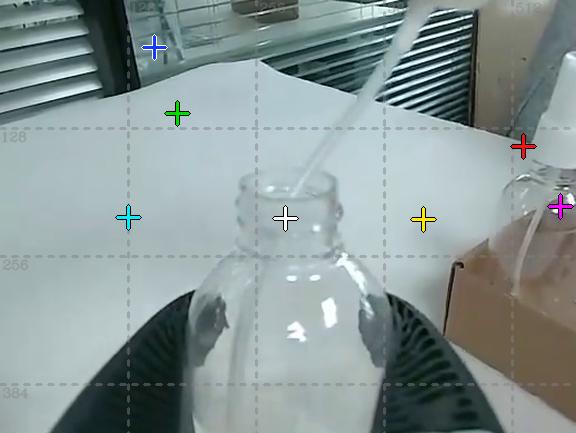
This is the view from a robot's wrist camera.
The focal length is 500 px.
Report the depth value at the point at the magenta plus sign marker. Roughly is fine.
22 centimeters
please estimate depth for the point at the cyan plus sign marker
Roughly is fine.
39 centimeters
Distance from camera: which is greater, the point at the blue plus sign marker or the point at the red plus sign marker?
the point at the blue plus sign marker
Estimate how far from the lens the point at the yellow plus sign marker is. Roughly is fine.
38 centimeters
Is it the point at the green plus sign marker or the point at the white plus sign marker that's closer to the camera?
the point at the white plus sign marker
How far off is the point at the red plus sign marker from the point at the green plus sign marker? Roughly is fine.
37 centimeters
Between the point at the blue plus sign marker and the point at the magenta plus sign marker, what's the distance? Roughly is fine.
69 centimeters
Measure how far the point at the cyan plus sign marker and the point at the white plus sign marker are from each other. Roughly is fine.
30 centimeters
